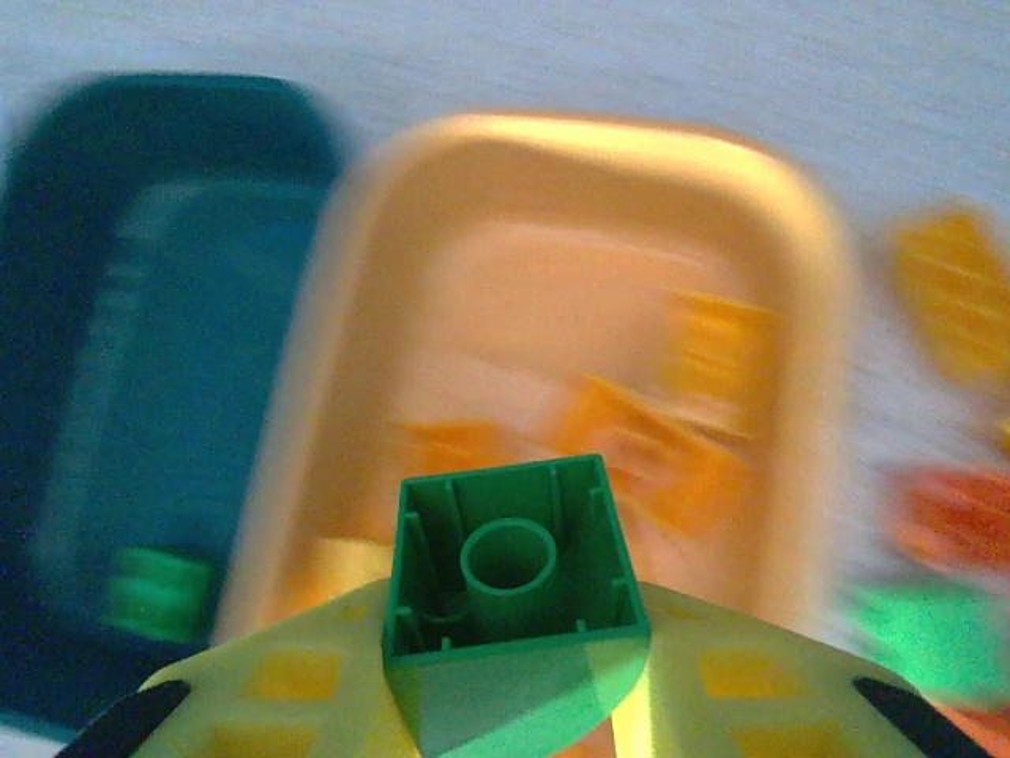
Q: Measure longest side of the yellow lego seen at 668,472. In inches, please.
A: Roughly 2.6 inches.
Q: I'm curious how wide the yellow lego seen at 668,472 is. In inches, please.
A: Roughly 1.3 inches.
Q: Give the depth of the yellow lego seen at 668,472 relative to the camera. In inches, please.
A: Roughly 8.1 inches.
Q: Depth of the green lego seen at 482,686 from the viewer? In inches, please.
A: Roughly 2.9 inches.
